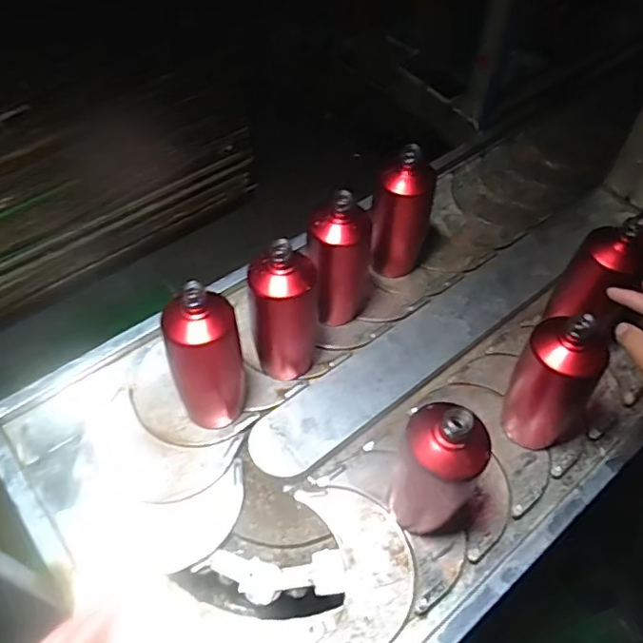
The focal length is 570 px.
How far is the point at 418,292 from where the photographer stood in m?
0.840

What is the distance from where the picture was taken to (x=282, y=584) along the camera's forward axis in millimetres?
609

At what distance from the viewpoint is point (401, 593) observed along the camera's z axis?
0.595m

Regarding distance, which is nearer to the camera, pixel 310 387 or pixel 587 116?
pixel 310 387

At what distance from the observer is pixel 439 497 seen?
0.588 meters

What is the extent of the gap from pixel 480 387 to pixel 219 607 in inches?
15.96

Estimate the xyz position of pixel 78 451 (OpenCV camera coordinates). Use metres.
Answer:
(-0.295, 0.158, 0.690)

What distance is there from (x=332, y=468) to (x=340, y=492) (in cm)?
3.3

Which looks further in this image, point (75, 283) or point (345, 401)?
point (75, 283)

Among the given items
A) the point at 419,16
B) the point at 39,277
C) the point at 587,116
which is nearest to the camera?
the point at 587,116

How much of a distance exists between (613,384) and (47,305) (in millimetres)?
1392

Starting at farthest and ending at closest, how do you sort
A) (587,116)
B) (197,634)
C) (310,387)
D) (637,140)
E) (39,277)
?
1. (39,277)
2. (587,116)
3. (637,140)
4. (310,387)
5. (197,634)

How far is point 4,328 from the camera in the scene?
1.495 metres

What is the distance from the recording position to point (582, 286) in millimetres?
696

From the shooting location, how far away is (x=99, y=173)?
1524 millimetres

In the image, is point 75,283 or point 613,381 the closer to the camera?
point 613,381

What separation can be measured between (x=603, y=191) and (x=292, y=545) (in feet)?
2.566

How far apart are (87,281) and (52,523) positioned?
1.096m

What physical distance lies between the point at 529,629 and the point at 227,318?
1.002 metres

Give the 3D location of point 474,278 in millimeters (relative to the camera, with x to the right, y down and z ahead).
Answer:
(228, -65, 848)

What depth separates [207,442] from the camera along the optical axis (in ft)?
2.255

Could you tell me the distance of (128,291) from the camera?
5.548 ft

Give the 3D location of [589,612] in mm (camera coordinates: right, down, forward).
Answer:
(553, 601, 1176)
